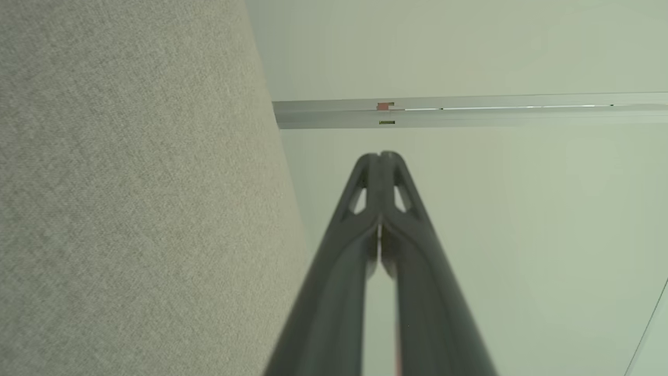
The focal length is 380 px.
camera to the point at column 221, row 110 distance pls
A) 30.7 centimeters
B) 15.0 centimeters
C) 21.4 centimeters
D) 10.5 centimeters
A) 30.7 centimeters
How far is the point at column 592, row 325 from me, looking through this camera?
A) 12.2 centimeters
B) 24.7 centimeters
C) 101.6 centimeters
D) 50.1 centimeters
C) 101.6 centimeters
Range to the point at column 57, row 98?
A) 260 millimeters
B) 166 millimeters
B) 166 millimeters
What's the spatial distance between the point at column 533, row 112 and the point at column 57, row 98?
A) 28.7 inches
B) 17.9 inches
A) 28.7 inches
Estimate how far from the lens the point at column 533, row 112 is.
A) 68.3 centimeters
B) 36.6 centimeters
A) 68.3 centimeters
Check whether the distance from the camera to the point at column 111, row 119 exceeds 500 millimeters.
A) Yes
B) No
B) No
